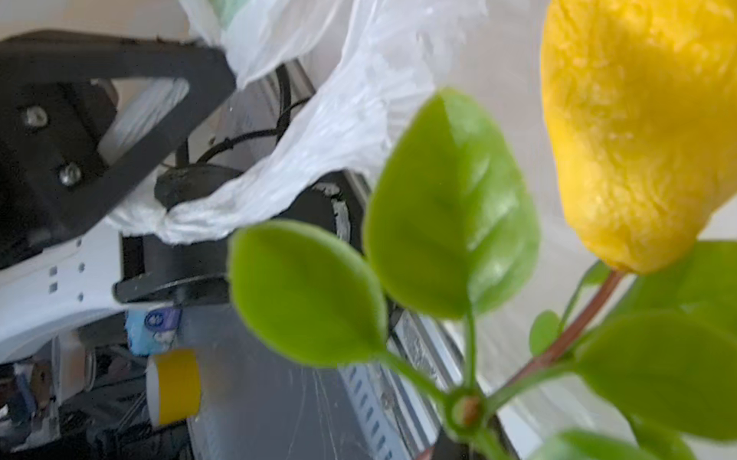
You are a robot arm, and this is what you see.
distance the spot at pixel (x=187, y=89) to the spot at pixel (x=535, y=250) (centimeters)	16.2
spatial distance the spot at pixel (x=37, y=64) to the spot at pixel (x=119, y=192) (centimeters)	5.1
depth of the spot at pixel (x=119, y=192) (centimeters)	22.6
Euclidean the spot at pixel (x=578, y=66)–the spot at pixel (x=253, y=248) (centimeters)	6.7
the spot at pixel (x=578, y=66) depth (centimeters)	8.7
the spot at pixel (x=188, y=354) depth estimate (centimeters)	85.7
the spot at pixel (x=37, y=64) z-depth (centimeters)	20.4
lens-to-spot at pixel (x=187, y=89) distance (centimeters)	21.0
